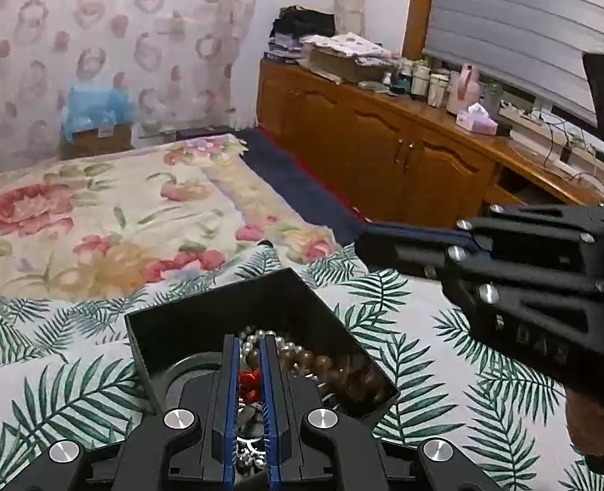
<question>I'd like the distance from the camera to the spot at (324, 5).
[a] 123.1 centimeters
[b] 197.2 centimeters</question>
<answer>[b] 197.2 centimeters</answer>
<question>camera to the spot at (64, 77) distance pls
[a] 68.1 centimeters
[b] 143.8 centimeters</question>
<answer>[b] 143.8 centimeters</answer>
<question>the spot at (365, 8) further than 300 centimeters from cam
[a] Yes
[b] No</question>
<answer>[b] No</answer>
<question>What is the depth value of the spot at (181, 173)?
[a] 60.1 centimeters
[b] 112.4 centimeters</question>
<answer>[b] 112.4 centimeters</answer>
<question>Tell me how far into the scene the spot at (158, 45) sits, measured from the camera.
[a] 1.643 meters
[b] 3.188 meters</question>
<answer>[a] 1.643 meters</answer>
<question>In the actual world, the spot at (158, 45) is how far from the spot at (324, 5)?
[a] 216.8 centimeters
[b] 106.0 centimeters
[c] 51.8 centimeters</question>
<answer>[b] 106.0 centimeters</answer>
